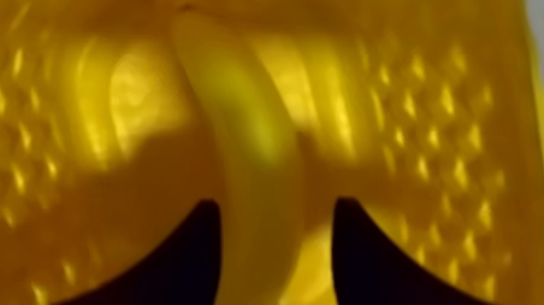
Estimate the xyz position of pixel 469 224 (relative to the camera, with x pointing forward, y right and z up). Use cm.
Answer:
(16.5, 7.4, -2.8)

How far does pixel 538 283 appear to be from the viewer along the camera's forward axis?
5.19 inches

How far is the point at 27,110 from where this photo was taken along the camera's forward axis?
161 mm

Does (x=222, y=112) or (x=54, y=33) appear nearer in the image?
(x=54, y=33)

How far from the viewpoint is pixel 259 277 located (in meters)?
0.21

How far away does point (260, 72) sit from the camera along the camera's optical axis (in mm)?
208

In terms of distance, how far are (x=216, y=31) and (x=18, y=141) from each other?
9.8 centimetres

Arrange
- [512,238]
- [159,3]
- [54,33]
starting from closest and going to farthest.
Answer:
1. [512,238]
2. [54,33]
3. [159,3]

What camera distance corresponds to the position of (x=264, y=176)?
210 millimetres

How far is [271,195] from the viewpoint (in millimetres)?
212

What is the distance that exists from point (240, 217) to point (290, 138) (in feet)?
0.14

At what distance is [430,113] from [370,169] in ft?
0.15

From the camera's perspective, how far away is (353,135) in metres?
0.21

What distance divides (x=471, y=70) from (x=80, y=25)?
15.4 centimetres

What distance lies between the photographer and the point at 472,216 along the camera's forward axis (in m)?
0.16

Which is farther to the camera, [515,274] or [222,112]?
[222,112]

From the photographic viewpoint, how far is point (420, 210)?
0.19 meters

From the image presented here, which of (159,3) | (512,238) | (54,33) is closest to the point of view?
(512,238)

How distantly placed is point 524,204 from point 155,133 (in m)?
0.15

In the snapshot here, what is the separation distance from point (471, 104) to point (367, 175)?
0.07 m

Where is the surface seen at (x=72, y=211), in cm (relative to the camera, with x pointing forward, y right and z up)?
(18.0, -8.2, -2.5)

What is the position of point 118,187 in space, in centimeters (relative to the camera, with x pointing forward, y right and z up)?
(20.0, -6.8, -1.6)

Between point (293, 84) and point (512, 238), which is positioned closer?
point (512, 238)
